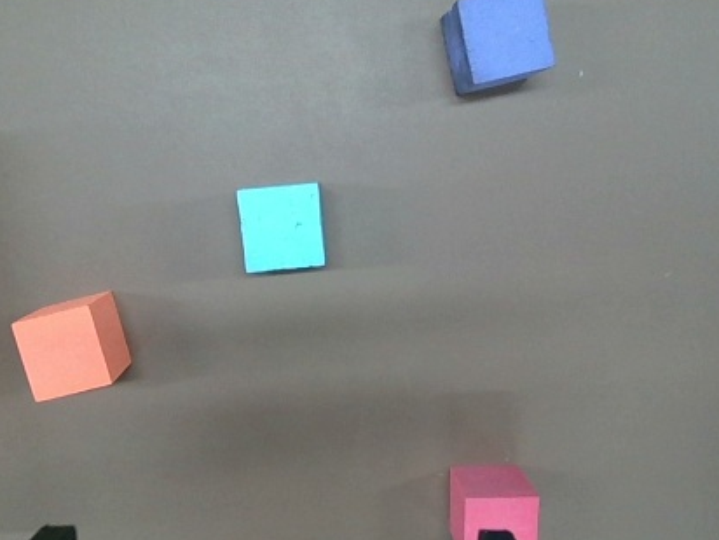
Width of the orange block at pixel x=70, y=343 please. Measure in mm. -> 75 mm.
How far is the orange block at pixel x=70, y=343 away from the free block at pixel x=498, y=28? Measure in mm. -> 376 mm.
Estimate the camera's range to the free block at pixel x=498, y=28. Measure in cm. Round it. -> 46 cm.
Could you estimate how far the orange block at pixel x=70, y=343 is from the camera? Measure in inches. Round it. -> 19 in.
